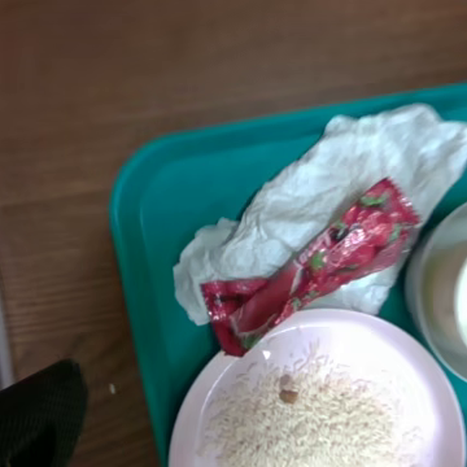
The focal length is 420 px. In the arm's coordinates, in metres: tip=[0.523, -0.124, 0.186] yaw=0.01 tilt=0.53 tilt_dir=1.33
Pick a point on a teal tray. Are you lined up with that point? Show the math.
Teal tray: pixel (191, 179)
Going straight down, the gripper lands at: (250, 306)
Error right in the picture ≈ -0.038 m
Error up in the picture ≈ 0.079 m
Picture right, in the arm's axes = (cos(yaw), sin(yaw)) = (cos(0.01), sin(0.01)) = (1.000, 0.010)
Picture up, in the arm's axes = (-sin(yaw), cos(yaw)) = (-0.010, 1.000)
Move = error right * picture right + error up * picture up = -0.038 * (1.000, 0.010) + 0.079 * (-0.010, 1.000) = (-0.039, 0.079) m
New position = tip + move = (0.523, -0.124) + (-0.039, 0.079) = (0.484, -0.045) m
Distance to move = sqrt((-0.039)^2 + 0.079^2) = 0.088 m
Lined up (within 0.02 m)? 0.088 >= 0.02, so no
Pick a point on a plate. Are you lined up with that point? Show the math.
Plate: pixel (363, 344)
Going straight down, the gripper lands at: (250, 306)
Error right in the picture ≈ 0.075 m
Error up in the picture ≈ -0.027 m
Picture right, in the arm's axes = (cos(yaw), sin(yaw)) = (cos(0.01), sin(0.01)) = (1.000, 0.010)
Picture up, in the arm's axes = (-sin(yaw), cos(yaw)) = (-0.010, 1.000)
Move = error right * picture right + error up * picture up = 0.075 * (1.000, 0.010) + (-0.027) * (-0.010, 1.000) = (0.075, -0.026) m
New position = tip + move = (0.523, -0.124) + (0.075, -0.026) = (0.598, -0.150) m
Distance to move = sqrt(0.075^2 + (-0.026)^2) = 0.079 m
Lined up (within 0.02 m)? 0.079 >= 0.02, so no
